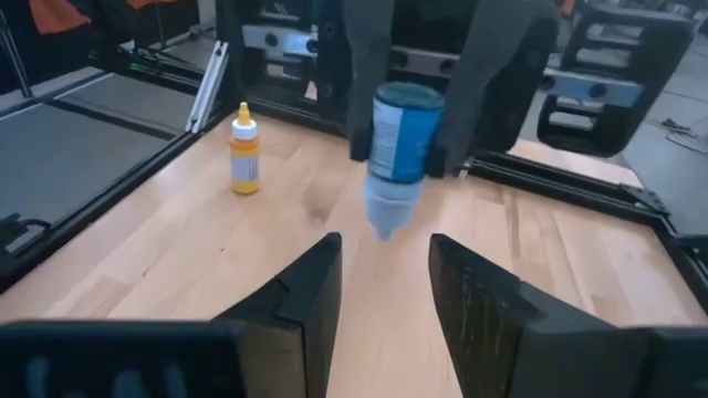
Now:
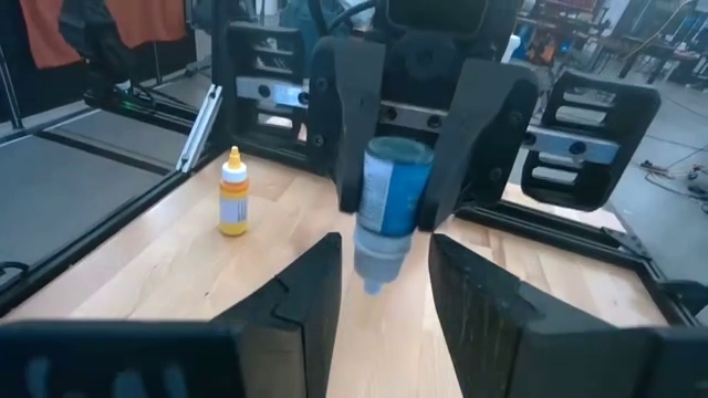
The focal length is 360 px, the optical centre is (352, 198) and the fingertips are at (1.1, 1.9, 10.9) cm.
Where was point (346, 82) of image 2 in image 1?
[355, 26]
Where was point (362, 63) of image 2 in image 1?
[372, 5]
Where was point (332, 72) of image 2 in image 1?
[340, 16]
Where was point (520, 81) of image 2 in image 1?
[539, 18]
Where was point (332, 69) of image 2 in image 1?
[340, 12]
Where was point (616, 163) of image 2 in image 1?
[638, 105]
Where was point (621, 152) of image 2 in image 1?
[644, 93]
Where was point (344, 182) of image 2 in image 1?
[355, 130]
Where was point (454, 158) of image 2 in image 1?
[466, 103]
